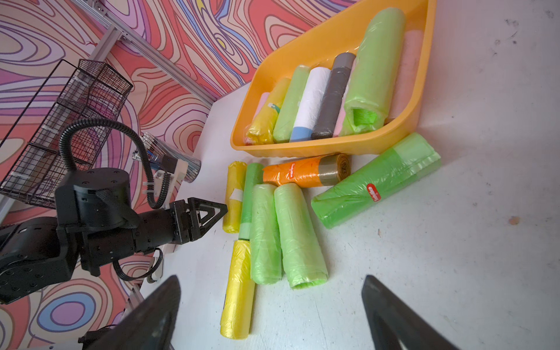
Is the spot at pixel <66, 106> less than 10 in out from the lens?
no

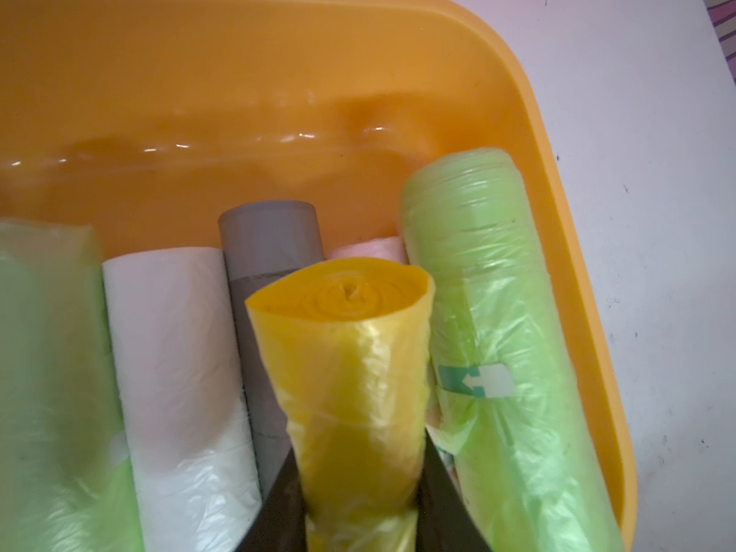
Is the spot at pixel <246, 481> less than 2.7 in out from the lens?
no

